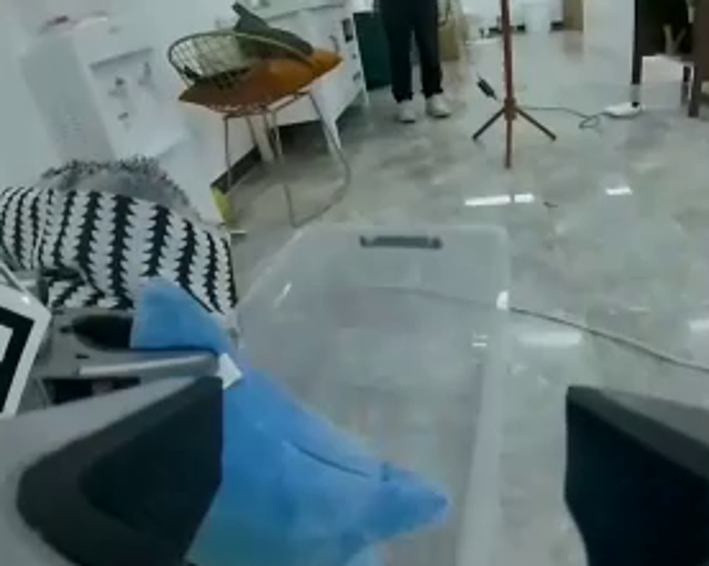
The distance from the camera to the point at (653, 372) is 688 mm.
Of the pair the point at (249, 139) and the bin at pixel (428, 295), the one farther out is the point at (249, 139).
Looking through the camera, the point at (42, 149) is about 956 mm away.
The straight-line distance between the bin at pixel (428, 295) and the point at (543, 149) is 1162 mm.
The point at (543, 149) has a depth from the camera of 1559 mm.
